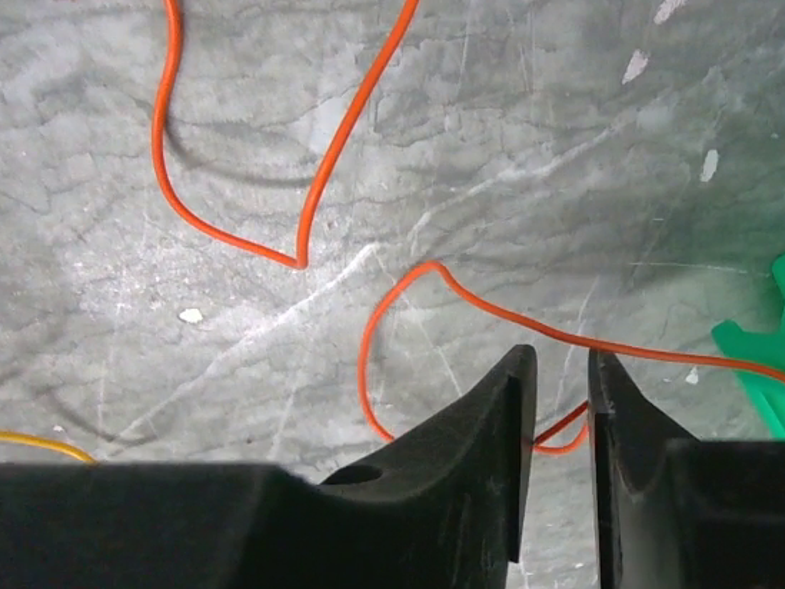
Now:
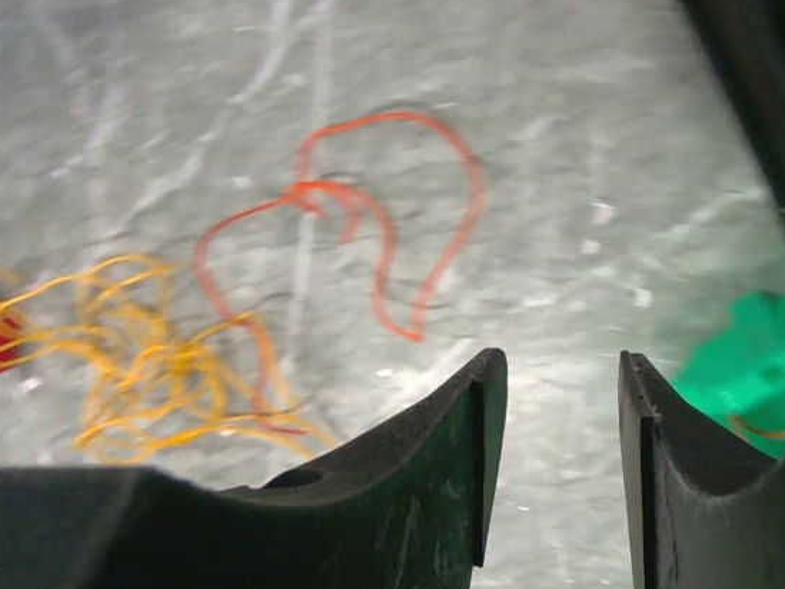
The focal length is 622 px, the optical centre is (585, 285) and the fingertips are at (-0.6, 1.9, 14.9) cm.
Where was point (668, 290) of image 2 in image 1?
[752, 155]
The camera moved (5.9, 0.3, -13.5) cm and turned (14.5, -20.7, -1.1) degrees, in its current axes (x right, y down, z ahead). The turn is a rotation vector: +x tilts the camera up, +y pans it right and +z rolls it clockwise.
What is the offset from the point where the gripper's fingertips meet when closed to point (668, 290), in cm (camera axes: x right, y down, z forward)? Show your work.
Match in image 1: (752, 155)
Lens distortion: small
Corrected for the turn = (752, 155) rotated by (-14.5, 20.7, 1.1) degrees = (1027, 313)
Shift in x = 1027 − 668 = 359 px
Pixels from centre = 1027 − 585 = 442 px
Depth = (focal length × move right − pixels from centre × move ahead) / shift = (622 × 5.9 − 442 × (-13.5)) / 359 = (3669.8 − (-5967)) / 359 = 9636.8 / 359 = 26.8 cm
Right of the camera = (x − centre x) × depth / focal length = (668 − 585) × 26.8 / 622 = 3.6 cm
Down from the camera = (y − centre y) × depth / focal length = (290 − 285) × 26.8 / 622 = 0.2 cm
Offset = (right, down, depth) − fingertips = (3.6, 0.2, 26.8) − (-0.6, 1.9, 14.9) = (4.2, -1.7, 11.9) cm
Would the fingertips close on that exact spot? no
